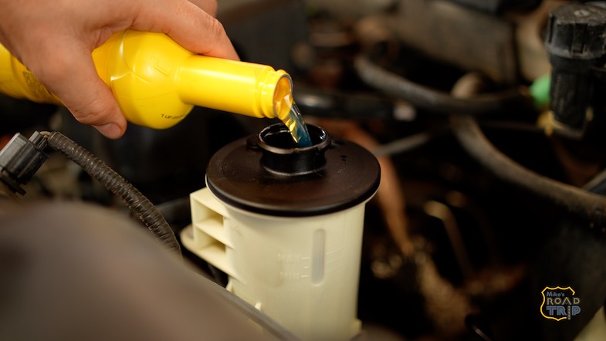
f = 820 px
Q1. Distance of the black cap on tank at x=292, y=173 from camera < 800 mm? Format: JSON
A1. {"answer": true}

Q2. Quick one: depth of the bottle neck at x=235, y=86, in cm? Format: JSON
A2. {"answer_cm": 41.4}

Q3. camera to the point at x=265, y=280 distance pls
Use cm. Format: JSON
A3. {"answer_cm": 42.0}

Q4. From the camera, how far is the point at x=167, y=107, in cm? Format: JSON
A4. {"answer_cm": 43.9}

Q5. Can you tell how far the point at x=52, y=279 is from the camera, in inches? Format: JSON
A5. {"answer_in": 12.8}

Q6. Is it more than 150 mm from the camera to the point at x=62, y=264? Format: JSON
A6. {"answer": true}

